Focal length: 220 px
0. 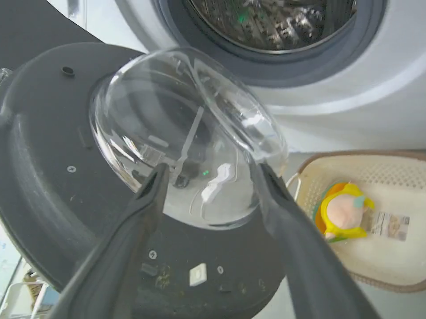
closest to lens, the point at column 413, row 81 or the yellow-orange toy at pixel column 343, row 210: point at column 413, row 81
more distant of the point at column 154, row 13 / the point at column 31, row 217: point at column 154, row 13
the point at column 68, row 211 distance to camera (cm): 17.9
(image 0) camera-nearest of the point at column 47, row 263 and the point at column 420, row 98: point at column 47, row 263
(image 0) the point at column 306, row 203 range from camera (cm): 58.2
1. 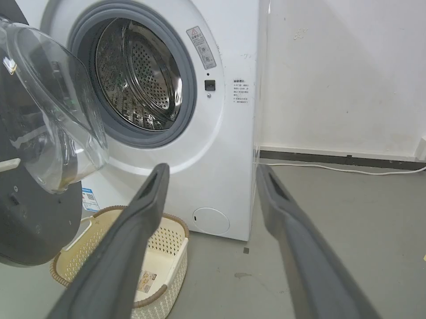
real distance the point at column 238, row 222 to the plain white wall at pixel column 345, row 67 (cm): 70.2
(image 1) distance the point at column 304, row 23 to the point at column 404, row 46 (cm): 34.6
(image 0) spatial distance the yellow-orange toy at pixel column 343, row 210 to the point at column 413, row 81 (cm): 30.0
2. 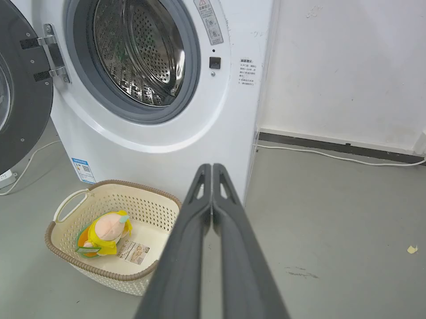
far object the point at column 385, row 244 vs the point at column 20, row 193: point at column 20, row 193
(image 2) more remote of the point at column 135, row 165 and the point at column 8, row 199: point at column 8, row 199
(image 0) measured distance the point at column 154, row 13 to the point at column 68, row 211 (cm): 35.4
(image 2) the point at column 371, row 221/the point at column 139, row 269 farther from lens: point at column 371, row 221
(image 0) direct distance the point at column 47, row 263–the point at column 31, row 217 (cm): 4.1
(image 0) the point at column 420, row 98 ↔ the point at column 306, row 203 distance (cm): 34.3
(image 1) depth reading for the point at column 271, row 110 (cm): 96.6
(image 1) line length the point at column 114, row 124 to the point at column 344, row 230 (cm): 77.8
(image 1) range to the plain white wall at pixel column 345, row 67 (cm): 81.2
